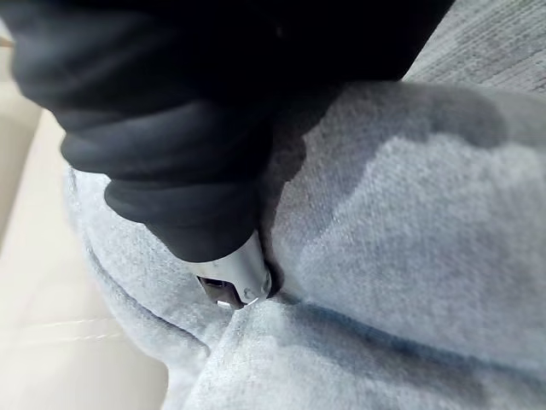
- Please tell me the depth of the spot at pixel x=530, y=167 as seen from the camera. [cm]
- The spot at pixel x=530, y=167 sits about 4.5 centimetres away.
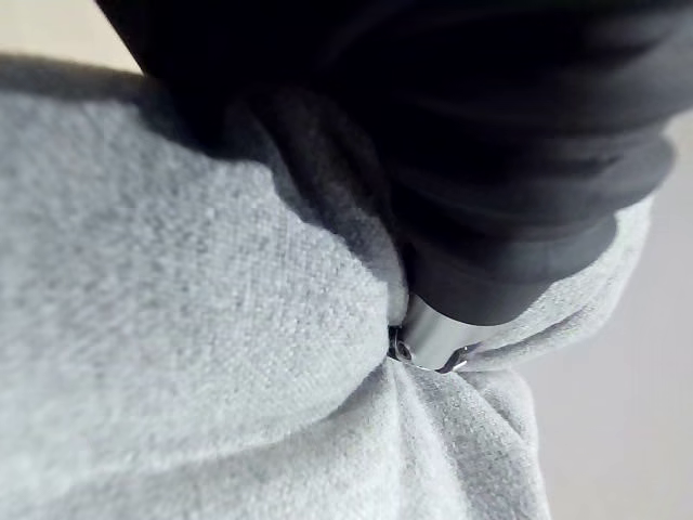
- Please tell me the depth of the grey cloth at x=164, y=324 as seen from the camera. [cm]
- The grey cloth at x=164, y=324 sits about 5.1 centimetres away.
